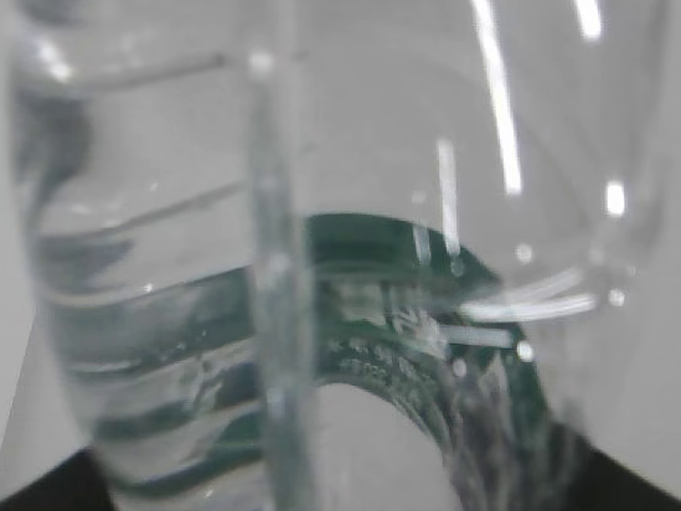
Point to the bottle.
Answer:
(333,279)

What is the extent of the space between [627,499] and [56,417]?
1.575ft

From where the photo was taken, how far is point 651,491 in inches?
2.94

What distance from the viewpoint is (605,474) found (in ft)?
0.256

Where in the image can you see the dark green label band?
(419, 304)

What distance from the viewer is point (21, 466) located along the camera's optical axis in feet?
1.481

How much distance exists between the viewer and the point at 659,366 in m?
0.337

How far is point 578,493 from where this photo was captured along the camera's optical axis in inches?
2.94

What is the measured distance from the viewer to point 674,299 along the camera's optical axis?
1.110ft

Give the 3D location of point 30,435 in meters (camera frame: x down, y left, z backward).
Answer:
(0.136, 0.234, -0.463)

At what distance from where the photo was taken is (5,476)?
449 millimetres

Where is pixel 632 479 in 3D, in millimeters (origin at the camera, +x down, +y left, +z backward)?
(28, -36, -77)

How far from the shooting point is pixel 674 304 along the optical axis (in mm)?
338
